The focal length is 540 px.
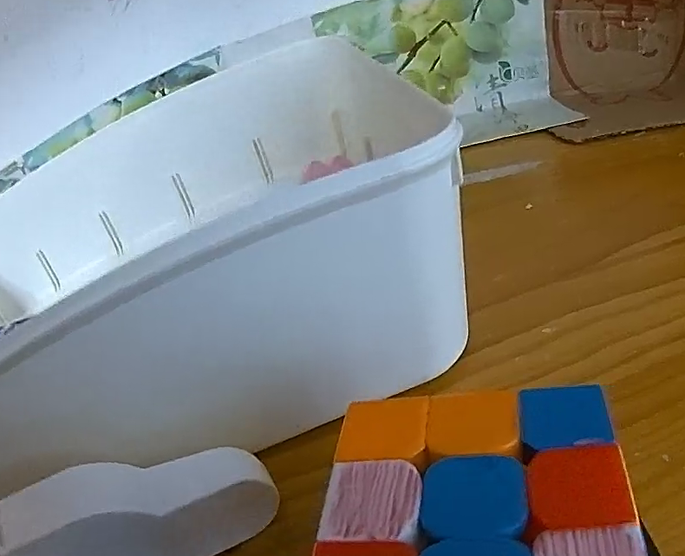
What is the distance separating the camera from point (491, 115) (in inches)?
14.13

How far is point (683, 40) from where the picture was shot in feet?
1.13

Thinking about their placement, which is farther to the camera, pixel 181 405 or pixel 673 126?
pixel 673 126

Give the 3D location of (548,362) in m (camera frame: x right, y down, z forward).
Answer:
(0.070, 0.028, 0.173)

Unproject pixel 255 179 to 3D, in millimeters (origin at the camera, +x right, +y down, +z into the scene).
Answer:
(-62, -68, 364)

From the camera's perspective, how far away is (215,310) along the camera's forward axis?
13.9cm

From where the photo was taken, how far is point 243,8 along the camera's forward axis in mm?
310

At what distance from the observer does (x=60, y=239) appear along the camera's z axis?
0.35 m

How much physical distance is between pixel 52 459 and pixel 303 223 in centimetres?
11.3

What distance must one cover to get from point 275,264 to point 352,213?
0.02 m

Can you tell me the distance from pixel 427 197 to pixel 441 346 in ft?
0.18

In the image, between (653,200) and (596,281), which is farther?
(653,200)

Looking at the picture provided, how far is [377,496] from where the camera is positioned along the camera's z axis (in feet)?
0.28

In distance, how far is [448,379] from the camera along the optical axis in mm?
181

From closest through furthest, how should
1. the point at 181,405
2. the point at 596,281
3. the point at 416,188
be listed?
the point at 416,188, the point at 181,405, the point at 596,281

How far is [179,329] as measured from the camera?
13.9 centimetres

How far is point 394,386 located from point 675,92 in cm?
34.3

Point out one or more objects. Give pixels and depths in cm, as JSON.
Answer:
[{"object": "cube", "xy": [478, 549], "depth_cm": 7.2}]
